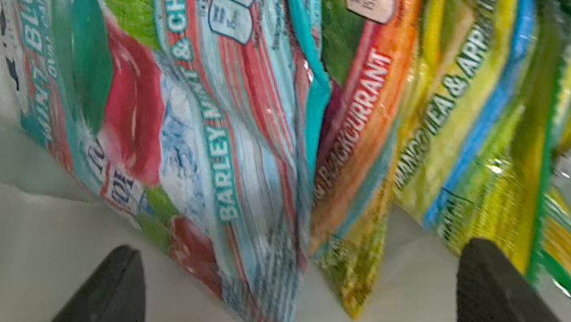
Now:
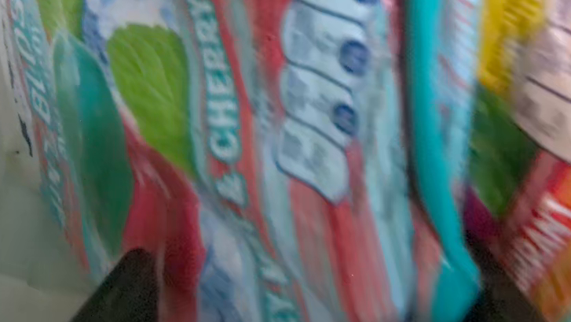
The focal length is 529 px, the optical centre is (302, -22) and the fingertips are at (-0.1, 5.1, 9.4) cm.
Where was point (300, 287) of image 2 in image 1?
[228, 114]
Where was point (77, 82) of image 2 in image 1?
[71, 1]
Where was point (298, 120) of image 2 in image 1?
out of view
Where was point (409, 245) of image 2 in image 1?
[290, 68]
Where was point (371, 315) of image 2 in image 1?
[272, 119]
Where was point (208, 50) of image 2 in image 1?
out of view
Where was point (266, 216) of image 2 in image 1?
[205, 64]
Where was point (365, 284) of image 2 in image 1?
[266, 97]
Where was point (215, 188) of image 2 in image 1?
[172, 53]
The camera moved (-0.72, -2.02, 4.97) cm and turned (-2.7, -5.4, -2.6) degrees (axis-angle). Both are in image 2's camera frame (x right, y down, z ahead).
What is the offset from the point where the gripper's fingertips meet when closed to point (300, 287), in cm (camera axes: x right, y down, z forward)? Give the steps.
In image 1: (228, 114)
Lens distortion: small
With the camera's turn undone = (228, 114) rotated by (2.7, 5.4, 2.6) degrees = (273, 84)
Shift in y = 84 - 287 = -203 px
Pixels from centre = 84 - (-22) = 106 px
Depth = (focal length × move down - pixels from centre × move ahead) / shift = (529 × (-2.02) - 106 × 4.97) / (-203) = (-1068.58 - 526.82) / (-203) = -1595.4 / (-203) = 7.9 cm
Right of the camera ≈ 0.0 cm
Down from the camera ≈ 4.3 cm
Offset = (right, down, depth) - fingertips = (0.0, 4.3, 7.9) - (-0.1, 5.1, 9.4) = (0.1, -0.8, -1.5) cm
Between the fingers? maybe
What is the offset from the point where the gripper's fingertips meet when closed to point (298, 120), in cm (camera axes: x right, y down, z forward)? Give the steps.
In image 1: out of view, so can't triangulate
Depth by eye ≈ 7.6 cm
Right of the camera = (x - centre x) × depth / focal length = (298 - 302) × 7.6 / 529 = -0.1 cm
Down from the camera = (y - centre y) × depth / focal length = (120 - (-22)) × 7.6 / 529 = 2.0 cm
Offset = (right, down, depth) - fingertips = (-0.1, 2.0, 7.6) - (-0.1, 5.1, 9.4) = (0.0, -3.1, -1.8) cm
Between the fingers? no
